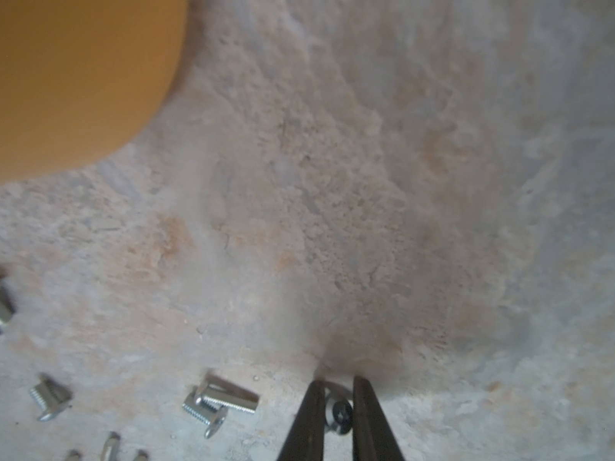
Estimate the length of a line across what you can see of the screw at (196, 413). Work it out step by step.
Physical size ≈ 1.6 cm
Opposite edges: (182, 406), (221, 425)
Size in the image = √((221 − 182)² + (425 − 406)²) = 43 px
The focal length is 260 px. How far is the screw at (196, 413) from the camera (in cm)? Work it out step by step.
Distance from the camera = focal length × physical size / size in the image = 260 × 1.6 / 43 = 9.7 cm
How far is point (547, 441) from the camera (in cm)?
10.0
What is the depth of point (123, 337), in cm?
9.3
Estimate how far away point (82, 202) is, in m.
0.075
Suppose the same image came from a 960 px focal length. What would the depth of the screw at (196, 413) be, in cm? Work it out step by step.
Distance from the camera = focal length × physical size / size in the image = 960 × 1.6 / 43 = 35.7 cm
